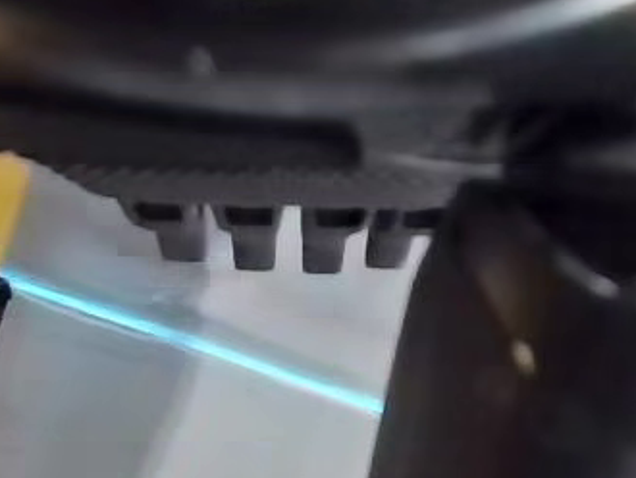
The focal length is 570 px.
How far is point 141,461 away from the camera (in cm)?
55.5

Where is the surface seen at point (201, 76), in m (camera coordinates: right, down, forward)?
(-0.010, -0.014, 0.052)

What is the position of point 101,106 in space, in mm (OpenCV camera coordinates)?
(-20, -12, 54)

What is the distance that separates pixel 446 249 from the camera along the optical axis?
0.06 metres

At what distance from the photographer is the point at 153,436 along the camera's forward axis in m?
0.56

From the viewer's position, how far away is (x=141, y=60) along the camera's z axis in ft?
0.17

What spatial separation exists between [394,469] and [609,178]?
0.04 m

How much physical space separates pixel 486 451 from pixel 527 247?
0.02m

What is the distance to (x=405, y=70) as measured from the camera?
52 millimetres

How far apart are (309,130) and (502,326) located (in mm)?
26

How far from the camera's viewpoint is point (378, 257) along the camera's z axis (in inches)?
4.72

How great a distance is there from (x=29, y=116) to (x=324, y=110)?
2.8 cm

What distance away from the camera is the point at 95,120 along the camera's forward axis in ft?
0.18

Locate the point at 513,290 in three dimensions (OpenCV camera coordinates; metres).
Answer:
(0.018, 0.005, 0.054)

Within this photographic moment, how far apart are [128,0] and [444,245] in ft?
0.12

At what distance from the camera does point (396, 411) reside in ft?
0.22

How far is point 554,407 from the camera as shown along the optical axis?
0.164ft
